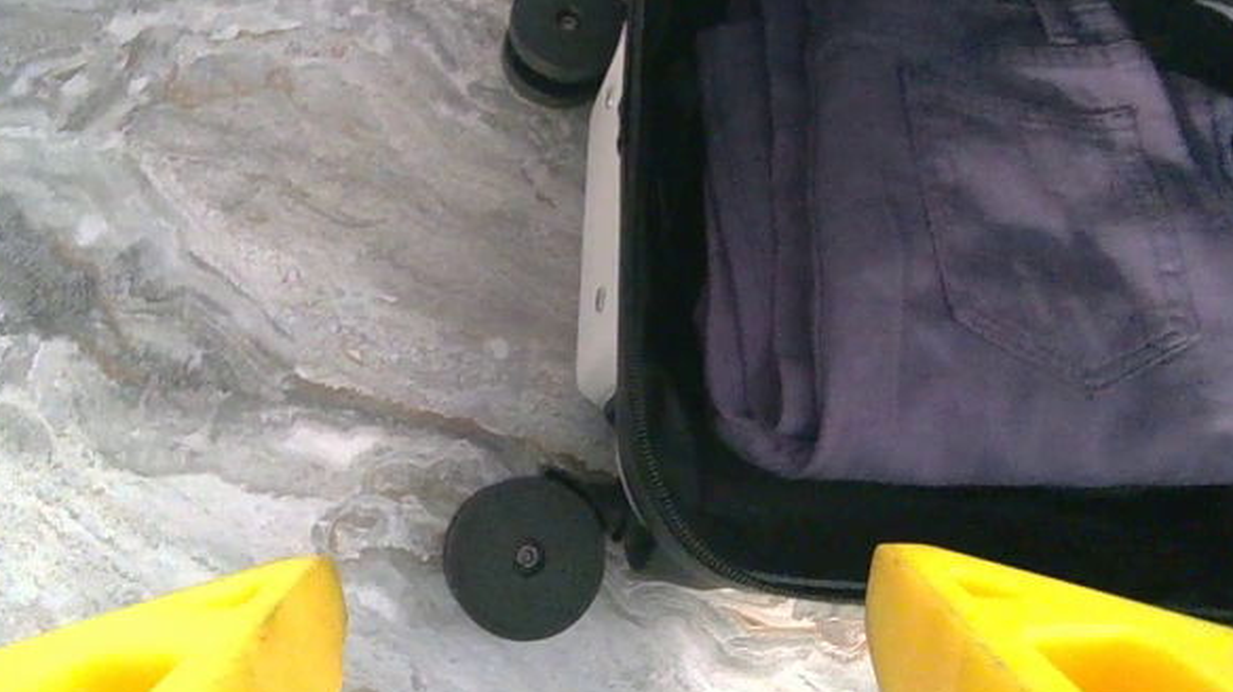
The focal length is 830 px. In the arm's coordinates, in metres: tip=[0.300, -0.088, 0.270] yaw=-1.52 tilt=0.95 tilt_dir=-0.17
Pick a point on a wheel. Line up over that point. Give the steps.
Wheel: at (524, 551)
Where the gripper would land: (403, 666)
Offset right in the image ≈ 0.036 m
Offset up in the image ≈ 0.037 m
Image right, in the arm's axes = (cos(yaw), sin(yaw)) = (cos(-1.52), sin(-1.52)) = (0.051, -0.999)
Image up, in the arm's axes = (-sin(yaw), cos(yaw)) = (0.999, 0.051)
Move = offset right × image right + offset up × image up = 0.036 × (0.051, -0.999) + 0.037 × (0.999, 0.051) = (0.039, -0.034) m
New position = tip + move = (0.300, -0.088) + (0.039, -0.034) = (0.339, -0.122) m
Distance to move = √(0.039² + (-0.034)²) = 0.052 m
Lined up already (within 0.02 m)? 0.052 ≥ 0.02, so no
